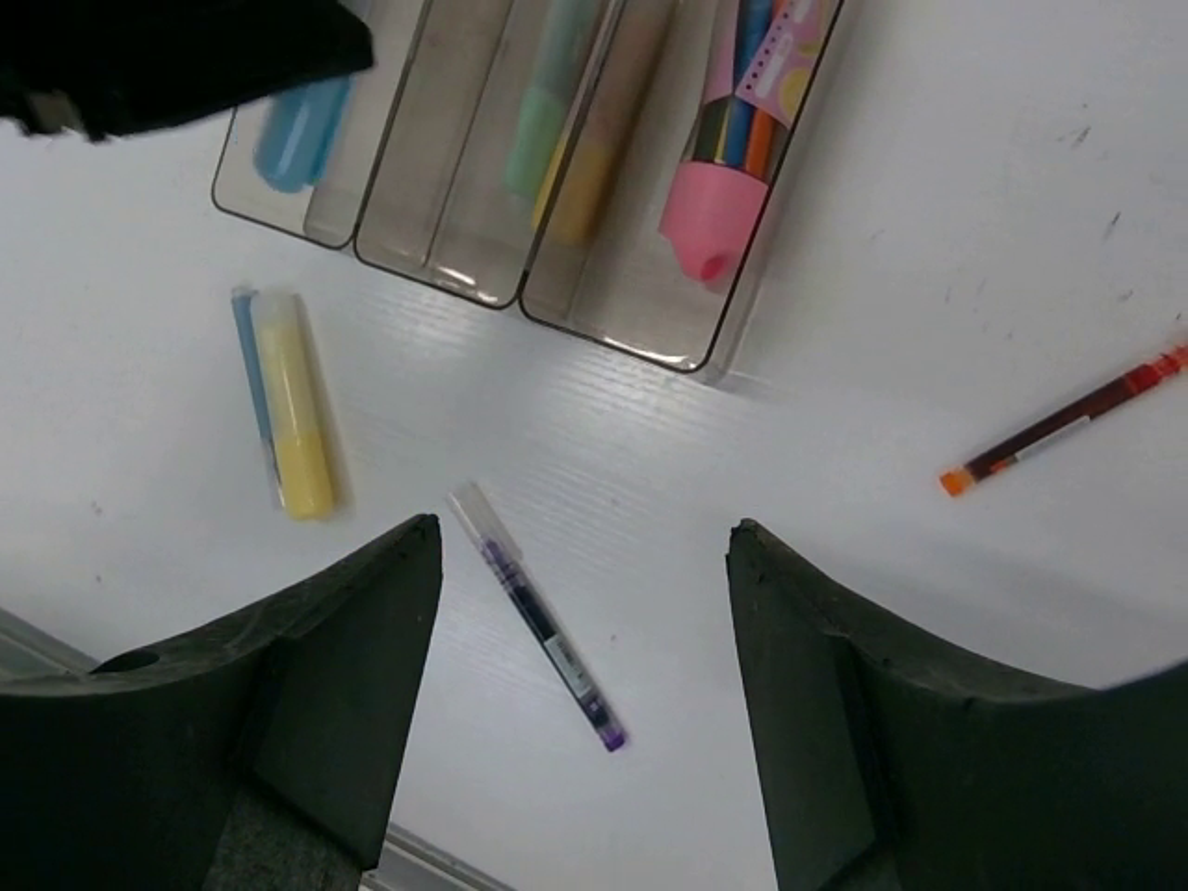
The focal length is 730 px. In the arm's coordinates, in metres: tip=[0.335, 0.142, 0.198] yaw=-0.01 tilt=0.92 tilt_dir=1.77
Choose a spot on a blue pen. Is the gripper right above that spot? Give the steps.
Blue pen: at (472, 509)
Going straight down, the gripper lands at: (710, 493)
Offset right in the picture ≈ -0.115 m
Offset up in the picture ≈ -0.010 m
Picture right, in the arm's axes = (cos(yaw), sin(yaw)) = (cos(-0.01), sin(-0.01)) = (1.000, -0.010)
Picture up, in the arm's axes = (-sin(yaw), cos(yaw)) = (0.010, 1.000)
Move = offset right × picture right + offset up × picture up = -0.115 × (1.000, -0.010) + (-0.010) × (0.010, 1.000) = (-0.115, -0.009) m
Goal = tip + move = (0.335, 0.142) + (-0.115, -0.009) = (0.220, 0.133) m
Distance to move = √((-0.115)² + (-0.009)²) = 0.115 m
Lined up (within 0.02 m)? 0.115 ≥ 0.02, so no
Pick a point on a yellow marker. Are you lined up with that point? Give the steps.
Yellow marker: at (307, 487)
Going straight down, the gripper lands at: (710, 493)
Offset right in the picture ≈ -0.195 m
Offset up in the picture ≈ 0.000 m
Picture right, in the arm's axes = (cos(yaw), sin(yaw)) = (cos(-0.01), sin(-0.01)) = (1.000, -0.010)
Picture up, in the arm's axes = (-sin(yaw), cos(yaw)) = (0.010, 1.000)
Move = offset right × picture right + offset up × picture up = -0.195 × (1.000, -0.010) + 0.000 × (0.010, 1.000) = (-0.195, 0.002) m
Goal = tip + move = (0.335, 0.142) + (-0.195, 0.002) = (0.140, 0.144) m
Distance to move = √((-0.195)² + 0.002²) = 0.195 m
Lined up (within 0.02 m)? 0.195 ≥ 0.02, so no
